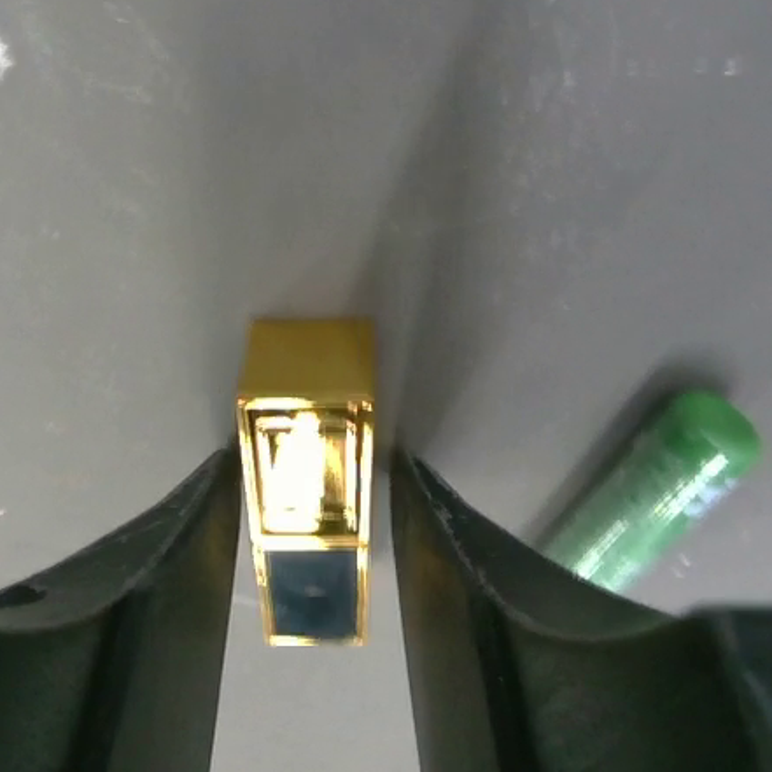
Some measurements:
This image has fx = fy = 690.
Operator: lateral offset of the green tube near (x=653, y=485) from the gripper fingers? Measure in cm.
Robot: 6.7 cm right
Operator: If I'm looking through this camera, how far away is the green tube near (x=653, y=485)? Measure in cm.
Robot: 13.4 cm
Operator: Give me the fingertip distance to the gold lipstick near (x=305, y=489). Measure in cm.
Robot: 2.3 cm
